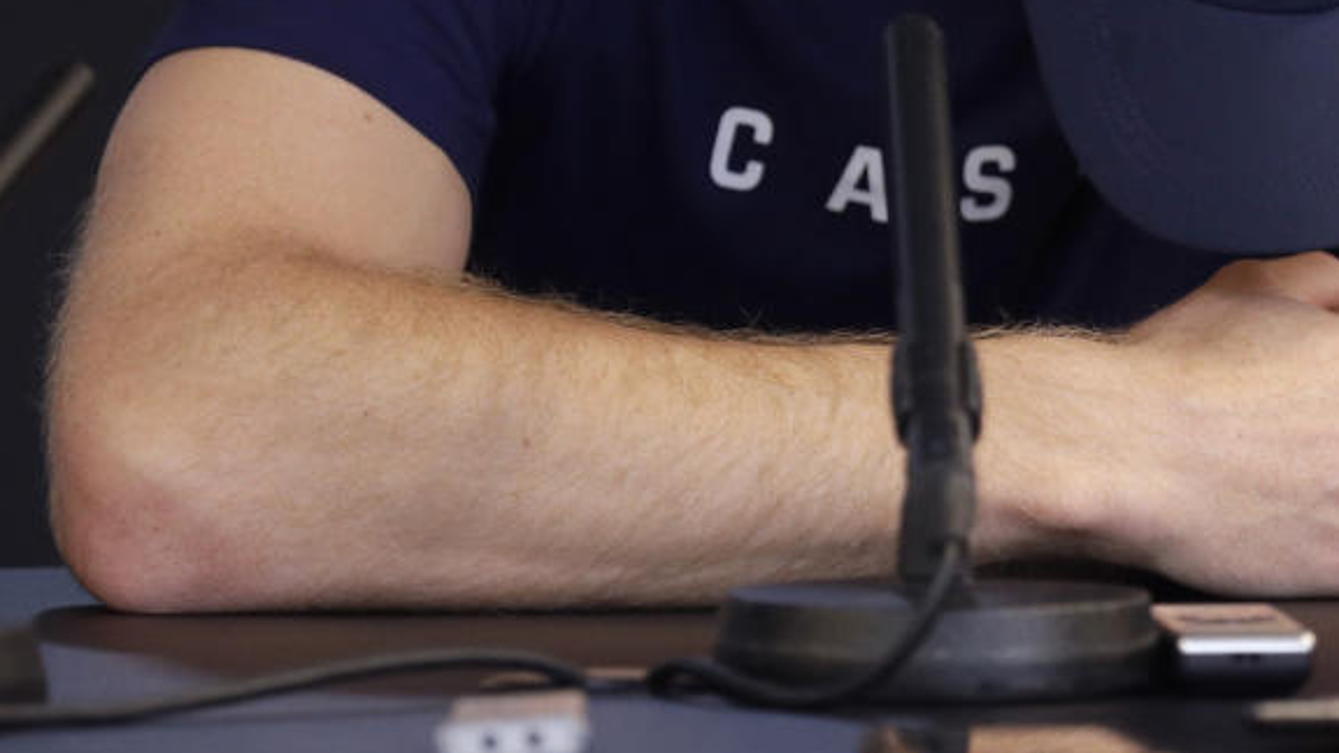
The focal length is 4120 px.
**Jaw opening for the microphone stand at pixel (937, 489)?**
0.11 m

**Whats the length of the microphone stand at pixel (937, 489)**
0.18 m

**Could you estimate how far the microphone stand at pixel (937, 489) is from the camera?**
1.05 m

